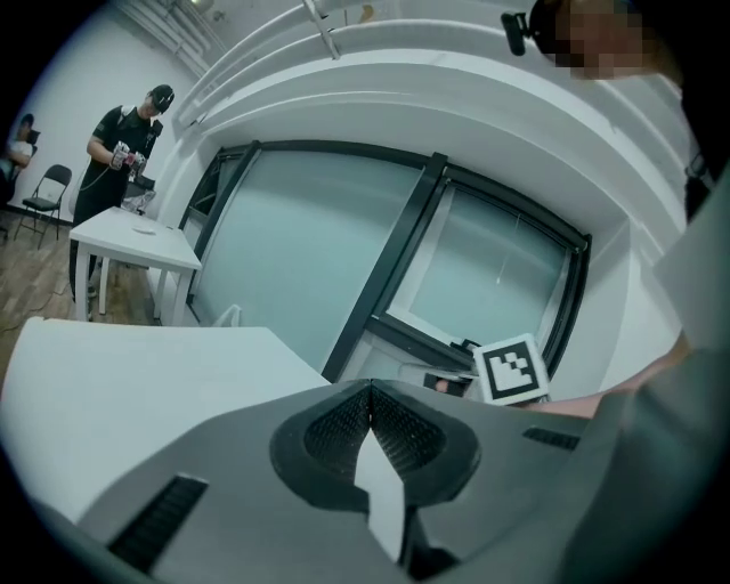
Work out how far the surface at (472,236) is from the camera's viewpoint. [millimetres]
about 706 millimeters
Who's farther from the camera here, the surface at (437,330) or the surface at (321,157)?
the surface at (321,157)
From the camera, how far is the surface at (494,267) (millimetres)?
about 673 millimeters
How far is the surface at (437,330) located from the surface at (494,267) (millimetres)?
about 390 millimeters
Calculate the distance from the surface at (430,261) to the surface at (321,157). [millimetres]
about 998 millimeters
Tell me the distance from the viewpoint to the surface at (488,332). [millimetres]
about 667 millimeters
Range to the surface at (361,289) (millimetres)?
about 825 millimeters
